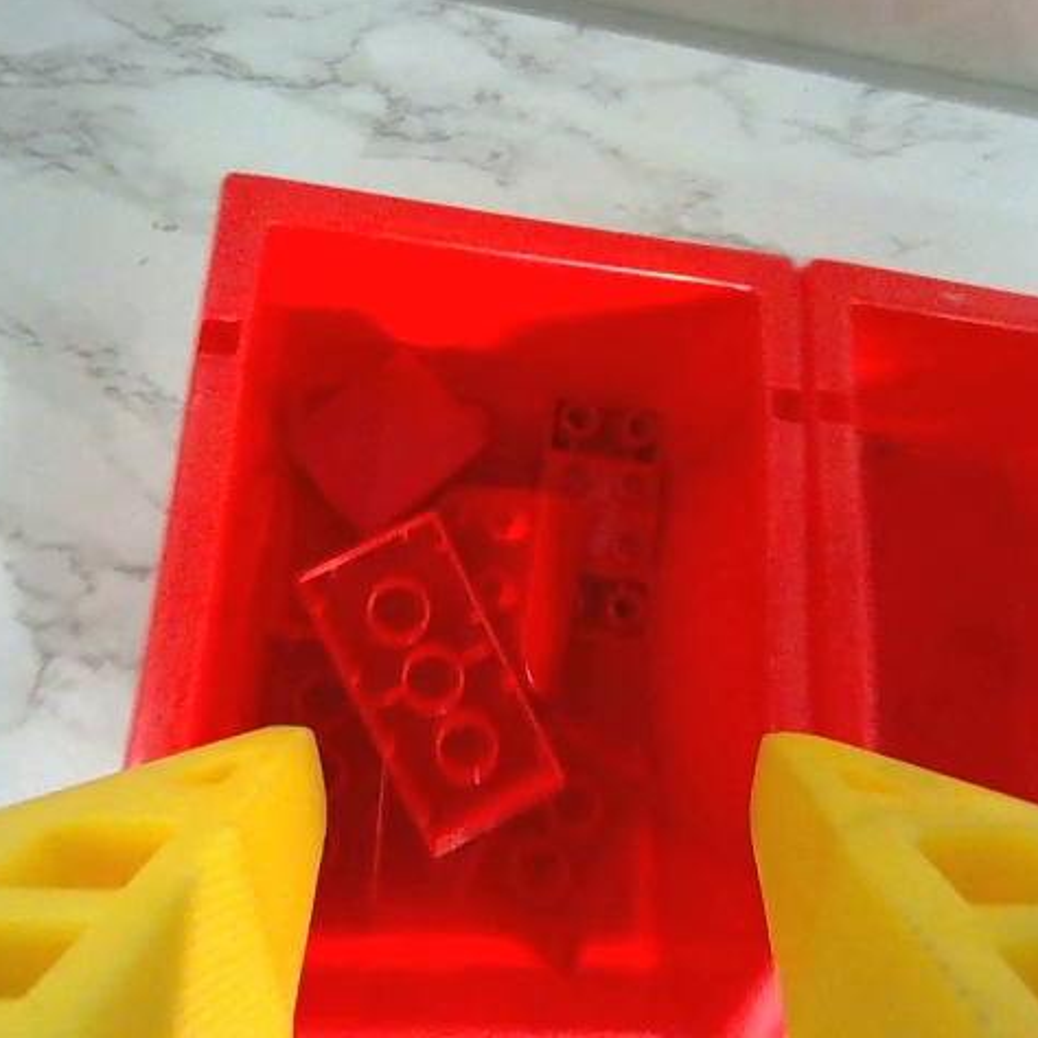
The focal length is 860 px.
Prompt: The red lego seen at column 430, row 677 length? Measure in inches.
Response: Maybe 2.6 inches.

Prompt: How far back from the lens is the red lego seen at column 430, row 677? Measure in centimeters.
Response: Close to 18.1 centimeters.

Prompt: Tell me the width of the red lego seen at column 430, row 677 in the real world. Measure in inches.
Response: Approximately 1.2 inches.

